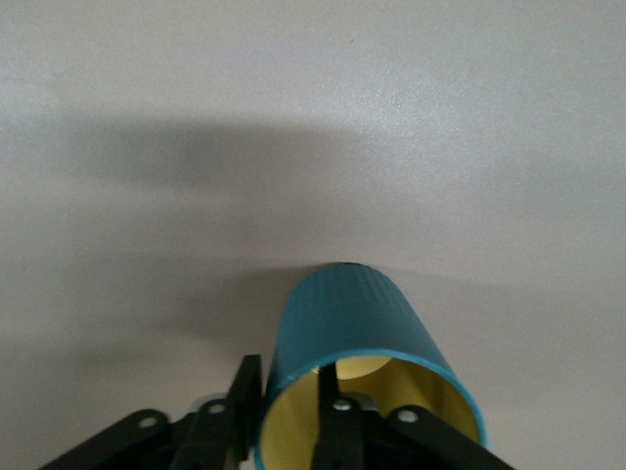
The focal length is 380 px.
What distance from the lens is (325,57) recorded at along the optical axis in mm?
188

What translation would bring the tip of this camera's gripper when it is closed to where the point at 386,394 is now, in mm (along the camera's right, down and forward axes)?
(49, 25, 40)

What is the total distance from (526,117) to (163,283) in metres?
0.220

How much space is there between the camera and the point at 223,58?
18.9 centimetres

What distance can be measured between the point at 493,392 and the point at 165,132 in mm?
251

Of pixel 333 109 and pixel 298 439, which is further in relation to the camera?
pixel 333 109

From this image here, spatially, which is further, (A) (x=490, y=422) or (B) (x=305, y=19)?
(A) (x=490, y=422)

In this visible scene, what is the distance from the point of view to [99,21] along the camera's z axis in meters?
0.185

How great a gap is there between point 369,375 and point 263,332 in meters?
0.068

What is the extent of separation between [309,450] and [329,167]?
5.42 inches

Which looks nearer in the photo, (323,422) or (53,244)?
(323,422)

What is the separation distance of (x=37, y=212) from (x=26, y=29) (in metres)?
0.094

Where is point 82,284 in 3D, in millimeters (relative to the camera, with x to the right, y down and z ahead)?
(-138, 28, 223)

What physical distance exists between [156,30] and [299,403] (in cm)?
20.0

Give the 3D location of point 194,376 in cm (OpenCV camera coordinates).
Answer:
(-7.7, 8.9, 23.9)

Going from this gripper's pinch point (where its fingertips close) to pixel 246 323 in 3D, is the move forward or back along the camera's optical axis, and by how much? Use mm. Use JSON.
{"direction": "forward", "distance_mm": 65}

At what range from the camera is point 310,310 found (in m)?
0.167

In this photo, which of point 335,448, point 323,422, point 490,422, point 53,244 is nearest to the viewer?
point 335,448

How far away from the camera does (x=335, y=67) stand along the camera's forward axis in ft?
0.622

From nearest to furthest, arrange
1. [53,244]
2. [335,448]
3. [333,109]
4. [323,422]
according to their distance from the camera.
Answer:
[335,448] → [323,422] → [333,109] → [53,244]

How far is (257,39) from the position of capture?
186mm

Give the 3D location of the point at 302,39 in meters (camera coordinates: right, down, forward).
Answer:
(-0.006, -0.097, 0.186)

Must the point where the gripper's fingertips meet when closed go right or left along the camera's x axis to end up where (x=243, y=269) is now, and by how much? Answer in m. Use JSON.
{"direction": "left", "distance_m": 0.031}

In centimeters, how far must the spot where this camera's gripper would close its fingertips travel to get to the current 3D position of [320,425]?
5.7

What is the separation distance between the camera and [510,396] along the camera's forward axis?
0.241 metres

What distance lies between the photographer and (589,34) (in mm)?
184

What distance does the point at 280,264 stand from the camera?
0.218 meters
